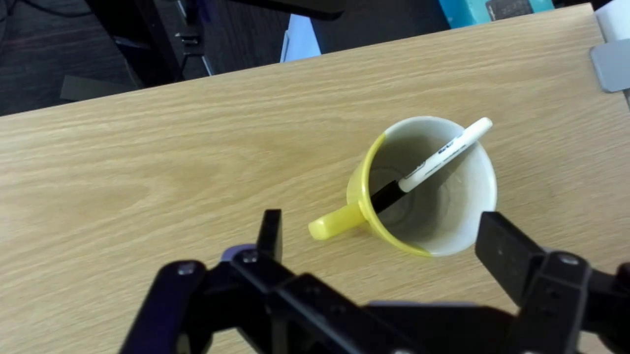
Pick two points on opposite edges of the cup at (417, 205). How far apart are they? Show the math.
Physical size: about 9.6 cm
Edges: (361, 161), (469, 246)
Size in the image = sqrt((469 - 361)^2 + (246 - 161)^2) = 137 px
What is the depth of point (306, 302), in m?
0.087
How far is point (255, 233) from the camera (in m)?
0.330
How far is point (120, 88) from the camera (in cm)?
108.2
